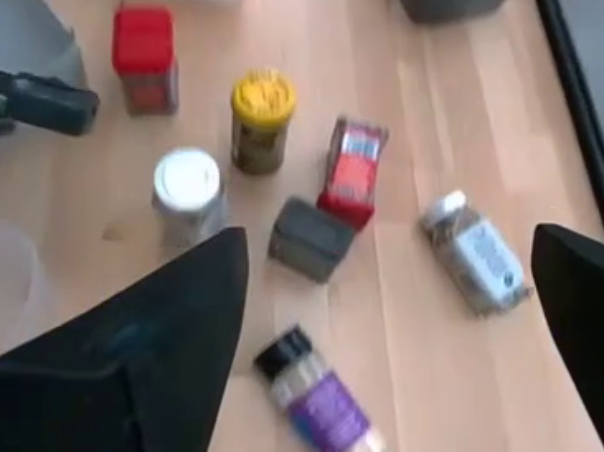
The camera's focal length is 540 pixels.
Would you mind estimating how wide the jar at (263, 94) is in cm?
Looks like 4.3 centimeters.
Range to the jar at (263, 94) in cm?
Around 41.3 centimeters.
